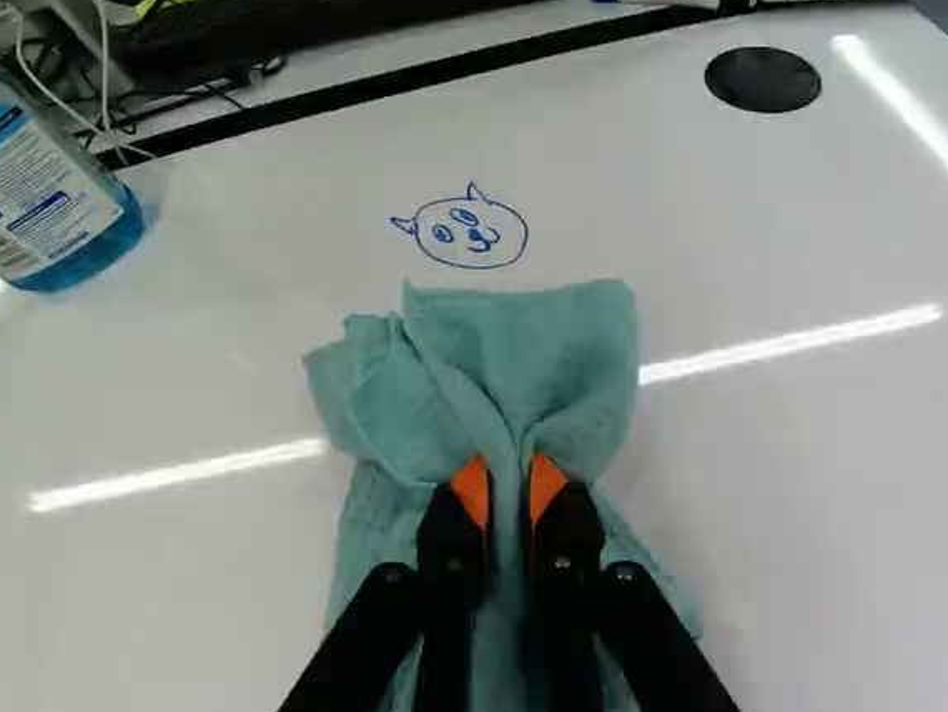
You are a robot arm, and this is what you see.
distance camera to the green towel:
18 cm
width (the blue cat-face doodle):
7 cm
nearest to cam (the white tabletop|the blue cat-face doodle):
the white tabletop
